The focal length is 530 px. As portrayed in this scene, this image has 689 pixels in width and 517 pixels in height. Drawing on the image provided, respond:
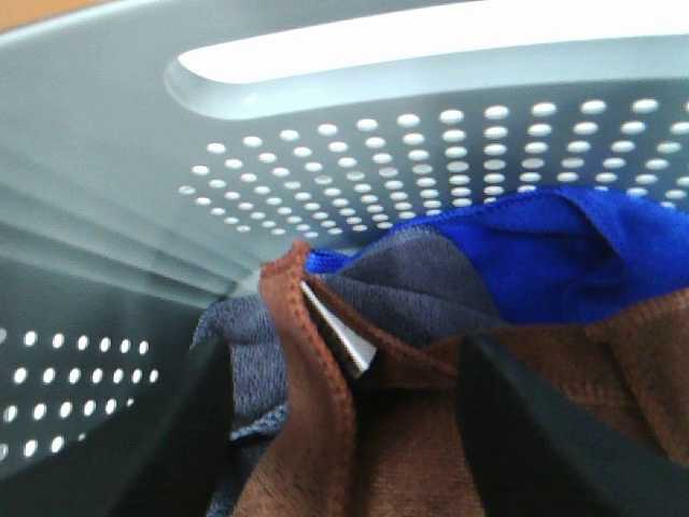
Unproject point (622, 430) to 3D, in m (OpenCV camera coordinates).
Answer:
(0.071, 0.050, 0.137)

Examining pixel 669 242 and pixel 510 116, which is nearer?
pixel 510 116

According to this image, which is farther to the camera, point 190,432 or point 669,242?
point 669,242

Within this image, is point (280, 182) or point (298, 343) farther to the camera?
point (280, 182)

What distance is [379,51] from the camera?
0.12m

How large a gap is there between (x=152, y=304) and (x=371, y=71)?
0.13 metres

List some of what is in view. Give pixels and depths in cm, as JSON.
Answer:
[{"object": "small white tag", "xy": [342, 337], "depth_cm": 13.3}, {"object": "grey-blue cloth", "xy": [415, 284], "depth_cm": 18.6}, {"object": "towel", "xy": [313, 432], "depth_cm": 13.2}, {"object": "bright blue cloth", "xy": [560, 242], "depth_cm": 17.8}, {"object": "grey perforated basket", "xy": [109, 162], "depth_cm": 14.4}]

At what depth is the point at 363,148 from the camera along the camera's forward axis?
5.59 inches

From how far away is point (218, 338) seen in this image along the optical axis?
0.373 ft

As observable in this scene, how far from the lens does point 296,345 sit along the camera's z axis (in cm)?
13.4

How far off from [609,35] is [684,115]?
0.097ft

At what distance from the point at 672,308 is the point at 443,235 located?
0.08 m

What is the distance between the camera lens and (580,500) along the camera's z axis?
0.219 ft

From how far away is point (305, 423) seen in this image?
0.444 feet

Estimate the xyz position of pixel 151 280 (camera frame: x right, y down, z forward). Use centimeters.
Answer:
(-7.2, 1.7, 20.0)

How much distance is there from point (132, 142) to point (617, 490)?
0.12 metres

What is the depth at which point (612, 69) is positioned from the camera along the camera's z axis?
109 millimetres

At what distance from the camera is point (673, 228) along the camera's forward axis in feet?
0.54
